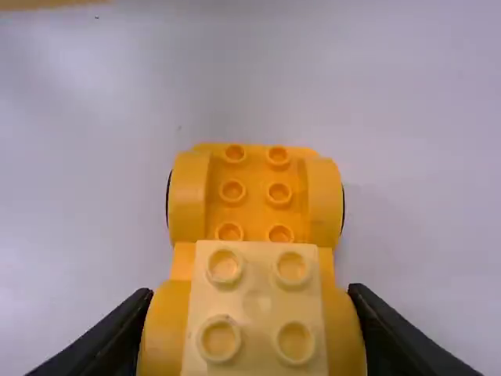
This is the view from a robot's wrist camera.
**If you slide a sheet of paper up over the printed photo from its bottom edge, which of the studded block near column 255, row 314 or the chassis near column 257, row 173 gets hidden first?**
The studded block

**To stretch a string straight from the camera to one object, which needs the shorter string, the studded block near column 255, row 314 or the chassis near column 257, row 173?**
The studded block

